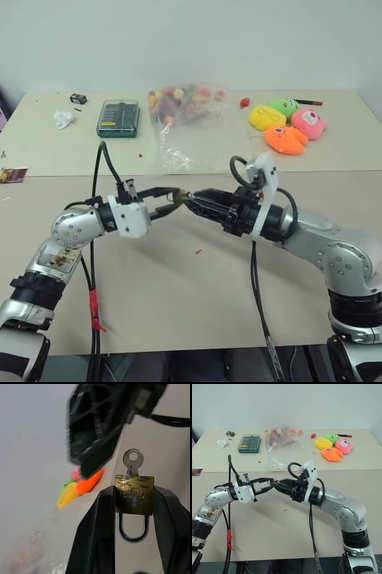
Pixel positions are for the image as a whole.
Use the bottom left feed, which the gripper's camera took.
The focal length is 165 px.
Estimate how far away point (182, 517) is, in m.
0.067
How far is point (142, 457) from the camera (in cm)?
9.9
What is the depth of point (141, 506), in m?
0.094
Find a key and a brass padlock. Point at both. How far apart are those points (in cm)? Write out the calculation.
Key: pixel (133, 462), depth ≈ 9.9 cm
Brass padlock: pixel (134, 496), depth ≈ 9.4 cm
Offset across the image ≈ 2.0 cm
Depth offset = 9.9 - 9.4 = 0.5 cm
Distance = √(offset across the image² + depth offset²) = √(2.0² + 0.5²) = 2.1 cm
